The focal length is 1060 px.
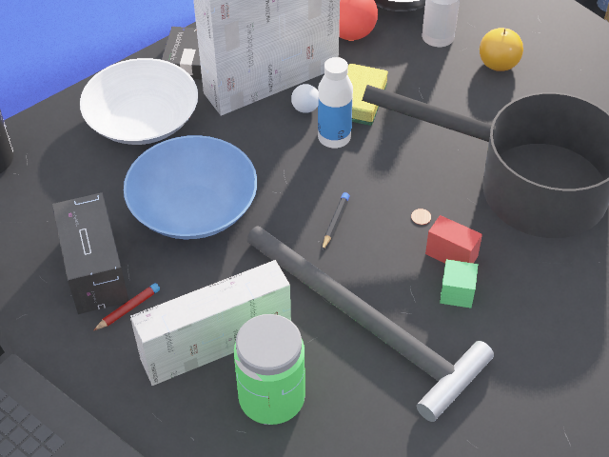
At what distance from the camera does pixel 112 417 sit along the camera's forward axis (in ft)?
3.887

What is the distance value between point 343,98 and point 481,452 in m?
0.489

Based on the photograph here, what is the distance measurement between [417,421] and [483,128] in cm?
38.8

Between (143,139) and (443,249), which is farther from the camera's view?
(143,139)

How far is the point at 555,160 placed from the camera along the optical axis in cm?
142.1

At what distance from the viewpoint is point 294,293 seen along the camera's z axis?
129.0 cm

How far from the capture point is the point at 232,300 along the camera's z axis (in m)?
1.173

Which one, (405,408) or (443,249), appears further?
(443,249)

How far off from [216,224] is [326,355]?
0.784 ft

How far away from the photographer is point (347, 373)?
1219 mm

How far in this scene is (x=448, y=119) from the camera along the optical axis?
133.3 centimetres

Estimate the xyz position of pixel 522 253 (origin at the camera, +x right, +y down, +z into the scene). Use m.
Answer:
(0.275, 0.032, 1.327)

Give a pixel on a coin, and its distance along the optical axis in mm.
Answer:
[421, 216], 1363 mm

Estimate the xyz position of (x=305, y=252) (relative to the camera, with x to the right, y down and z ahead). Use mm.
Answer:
(2, 31, 1330)

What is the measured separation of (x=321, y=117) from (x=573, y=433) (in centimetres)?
52.5

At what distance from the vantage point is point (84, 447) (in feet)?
3.767

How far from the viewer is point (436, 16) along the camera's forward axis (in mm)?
1528

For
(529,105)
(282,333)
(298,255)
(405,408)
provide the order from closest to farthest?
(282,333) → (405,408) → (298,255) → (529,105)
